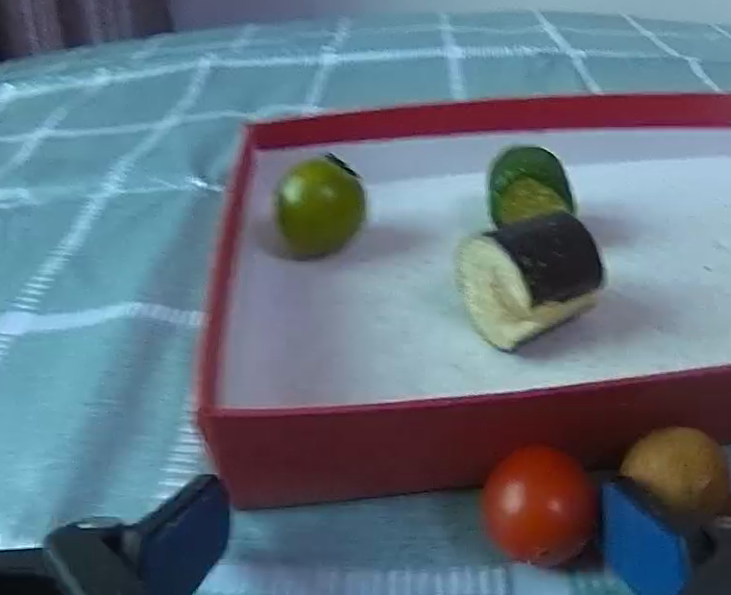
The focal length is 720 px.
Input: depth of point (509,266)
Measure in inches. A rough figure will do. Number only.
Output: 8
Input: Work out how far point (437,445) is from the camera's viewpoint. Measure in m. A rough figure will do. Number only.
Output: 0.16
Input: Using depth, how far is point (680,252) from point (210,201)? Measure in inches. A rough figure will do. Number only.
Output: 8
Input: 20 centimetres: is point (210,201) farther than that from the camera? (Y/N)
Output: Y
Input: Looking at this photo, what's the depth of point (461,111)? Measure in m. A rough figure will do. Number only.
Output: 0.31
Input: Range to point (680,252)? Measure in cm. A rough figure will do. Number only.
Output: 26
